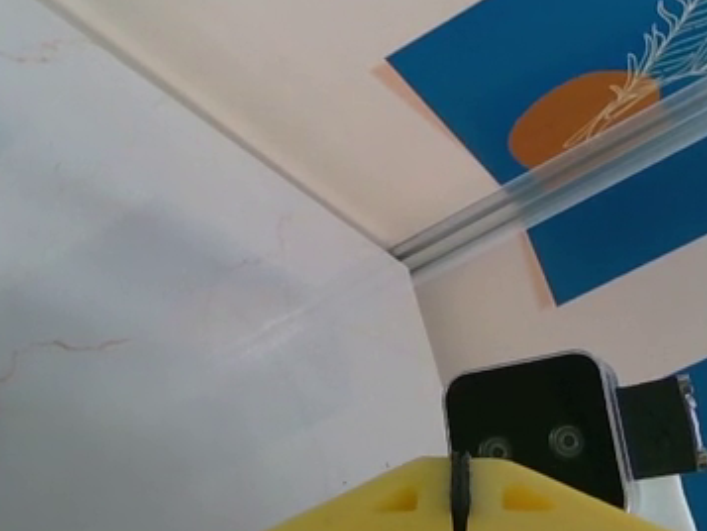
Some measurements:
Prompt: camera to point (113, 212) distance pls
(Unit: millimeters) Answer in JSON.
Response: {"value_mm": 456}

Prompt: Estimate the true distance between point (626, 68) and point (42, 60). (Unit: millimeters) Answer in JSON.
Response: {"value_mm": 507}

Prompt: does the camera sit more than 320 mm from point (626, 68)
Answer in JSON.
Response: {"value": true}

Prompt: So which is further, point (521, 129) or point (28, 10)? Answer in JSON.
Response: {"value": "point (521, 129)"}

